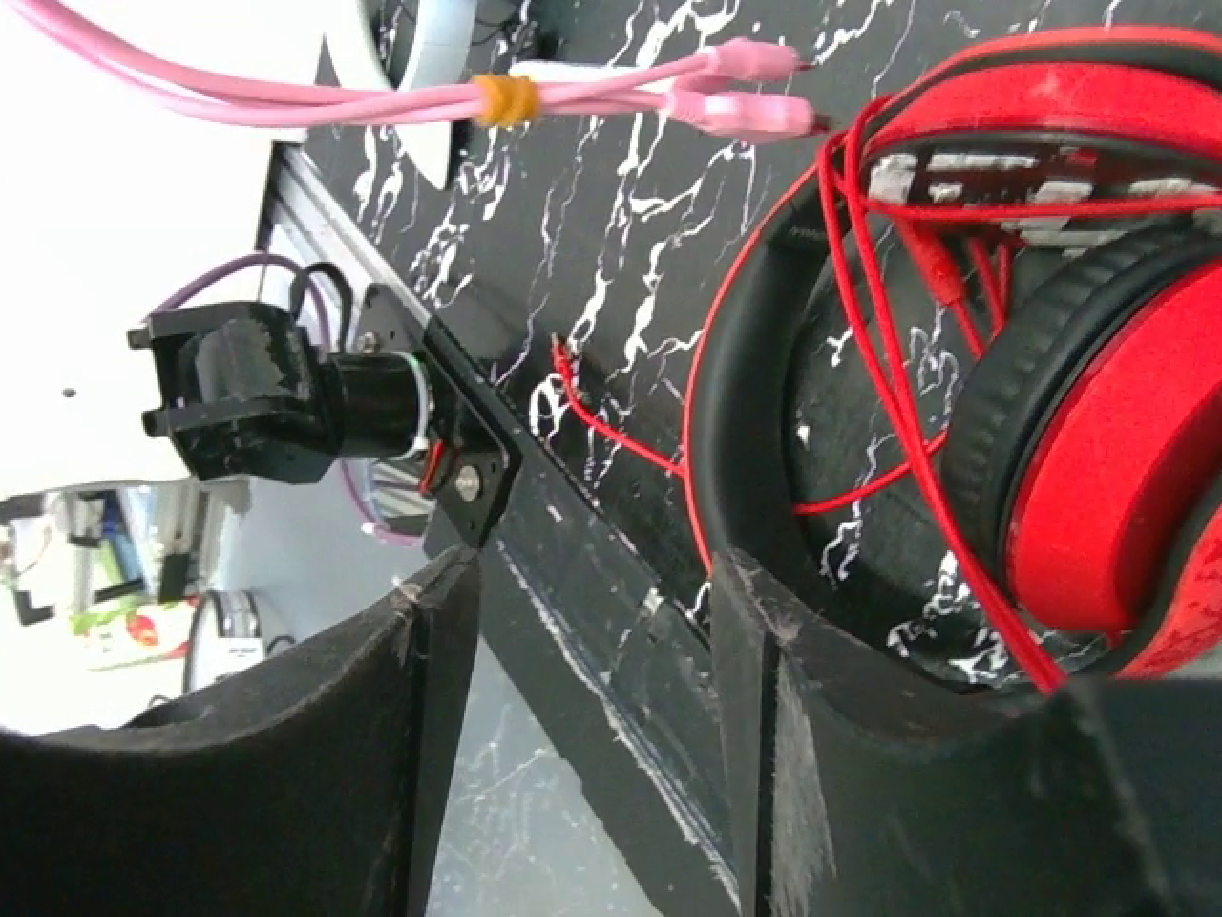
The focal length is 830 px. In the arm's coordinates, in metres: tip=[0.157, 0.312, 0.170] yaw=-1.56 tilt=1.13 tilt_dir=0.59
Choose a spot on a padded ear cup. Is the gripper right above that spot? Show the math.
Padded ear cup: pixel (1068, 319)
Spot straight below the gripper: (989, 517)
Gap right in the image: about 0.053 m
Gap up in the image: about 0.044 m
Image right, in the arm's axes = (cos(yaw), sin(yaw)) = (cos(-1.56), sin(-1.56)) = (0.011, -1.000)
Image up, in the arm's axes = (-sin(yaw), cos(yaw)) = (1.000, 0.011)
Move = gap right * image right + gap up * image up = 0.053 * (0.011, -1.000) + 0.044 * (1.000, 0.011) = (0.045, -0.053) m
Target = tip + move = (0.157, 0.312) + (0.045, -0.053) = (0.202, 0.259) m
Length of the move = sqrt(0.045^2 + (-0.053)^2) = 0.070 m
Lined up (within 0.02 m)? 0.070 >= 0.02, so no
